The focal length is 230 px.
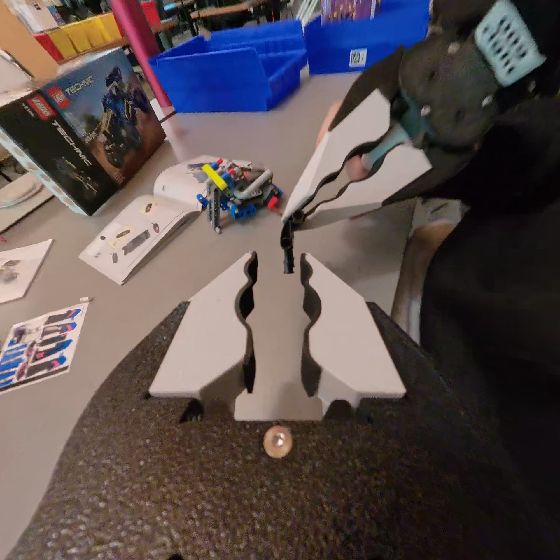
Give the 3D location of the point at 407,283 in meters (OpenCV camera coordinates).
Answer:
(0.124, 0.004, 0.229)

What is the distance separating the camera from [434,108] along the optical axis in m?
0.150

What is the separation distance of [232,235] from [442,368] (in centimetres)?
24.1

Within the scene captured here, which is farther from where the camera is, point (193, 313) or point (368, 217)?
point (368, 217)

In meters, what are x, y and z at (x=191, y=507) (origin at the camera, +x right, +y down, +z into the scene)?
(-0.016, 0.040, 0.041)

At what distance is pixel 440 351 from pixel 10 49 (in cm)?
67.3

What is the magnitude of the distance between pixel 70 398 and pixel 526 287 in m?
0.353

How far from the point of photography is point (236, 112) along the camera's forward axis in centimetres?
52.7

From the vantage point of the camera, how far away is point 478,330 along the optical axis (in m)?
0.163

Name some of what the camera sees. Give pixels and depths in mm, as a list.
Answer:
- open instruction booklet (142,233): 299 mm
- grey table (262,146): 410 mm
- sticker sheet (36,345): 235 mm

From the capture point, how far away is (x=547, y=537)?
0.114m

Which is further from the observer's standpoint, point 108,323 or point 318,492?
point 108,323

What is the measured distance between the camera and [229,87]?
0.486m

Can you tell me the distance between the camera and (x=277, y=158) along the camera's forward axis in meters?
0.377

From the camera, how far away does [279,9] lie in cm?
300.4

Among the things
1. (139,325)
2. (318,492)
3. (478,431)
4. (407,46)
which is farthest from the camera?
(407,46)

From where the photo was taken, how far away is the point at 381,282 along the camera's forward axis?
0.699 ft

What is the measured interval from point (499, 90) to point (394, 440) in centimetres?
21.9
